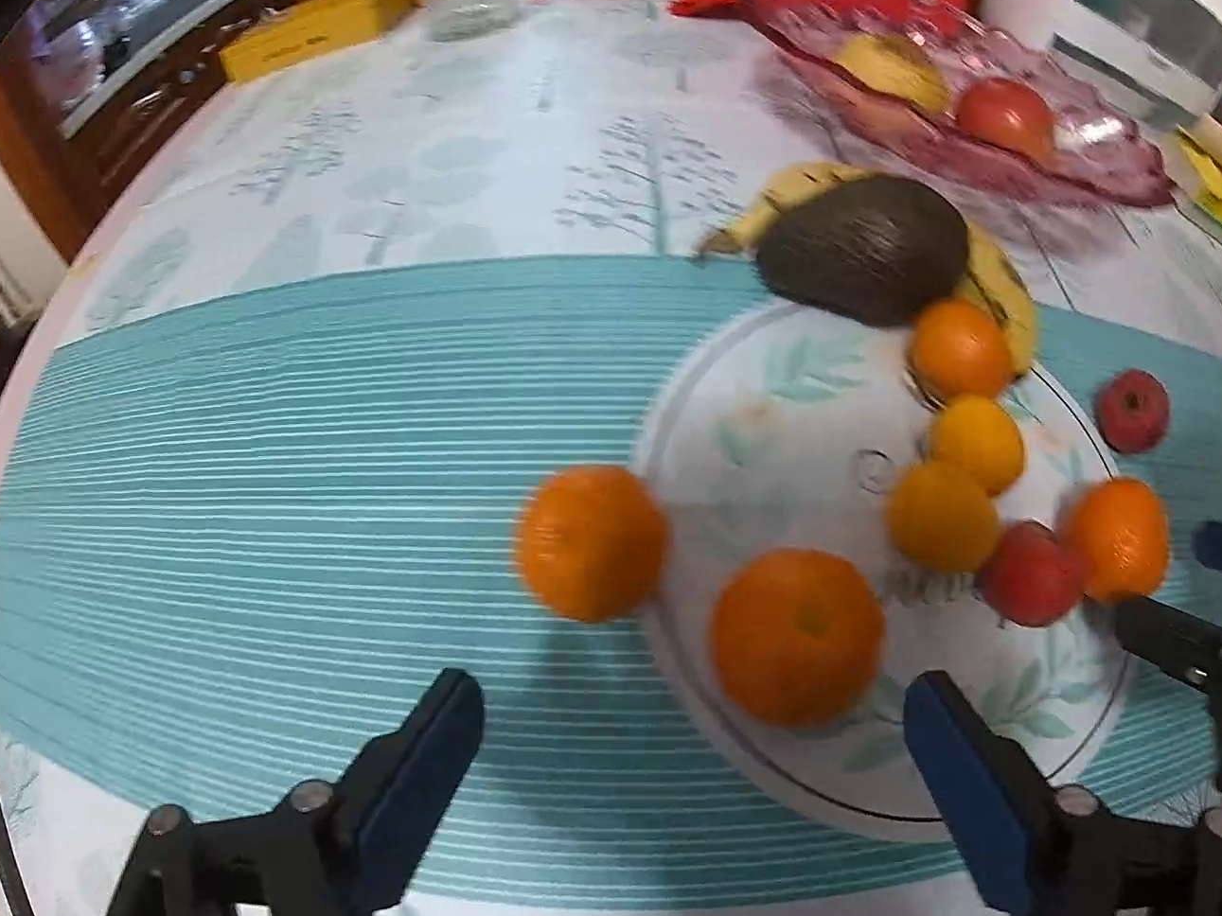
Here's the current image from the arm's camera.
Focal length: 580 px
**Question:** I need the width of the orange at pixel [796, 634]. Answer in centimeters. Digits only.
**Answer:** 4.4

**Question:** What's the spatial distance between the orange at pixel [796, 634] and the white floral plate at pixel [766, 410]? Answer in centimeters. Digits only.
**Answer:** 9.0

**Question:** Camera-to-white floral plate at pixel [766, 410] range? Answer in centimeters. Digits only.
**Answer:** 19.5

